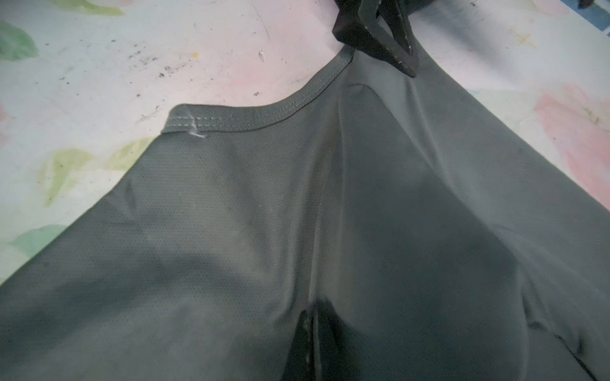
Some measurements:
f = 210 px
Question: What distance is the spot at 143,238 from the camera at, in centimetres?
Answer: Approx. 10.0 centimetres.

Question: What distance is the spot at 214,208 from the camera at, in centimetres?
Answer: Approx. 10.6 centimetres.

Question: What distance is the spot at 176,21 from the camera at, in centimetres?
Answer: Approx. 15.6 centimetres.

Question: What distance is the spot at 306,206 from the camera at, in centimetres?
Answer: Approx. 11.7 centimetres.

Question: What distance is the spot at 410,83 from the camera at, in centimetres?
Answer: Approx. 16.4 centimetres.

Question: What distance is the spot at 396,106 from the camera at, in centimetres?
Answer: Approx. 15.6 centimetres.

